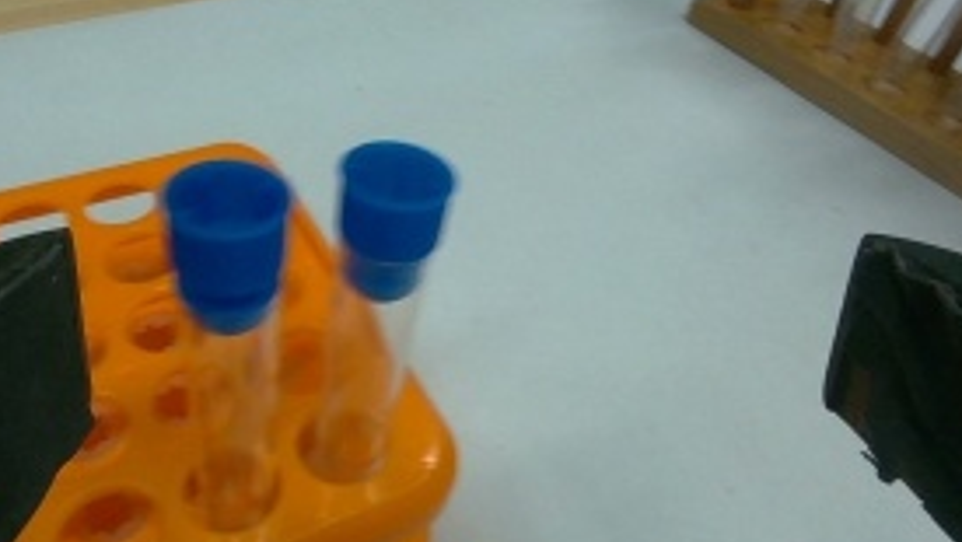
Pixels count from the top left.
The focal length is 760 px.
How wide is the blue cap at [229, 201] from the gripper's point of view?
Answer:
around 1.4 cm
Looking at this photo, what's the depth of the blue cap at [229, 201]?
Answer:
around 9.8 cm
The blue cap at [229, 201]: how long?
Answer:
around 2.3 cm
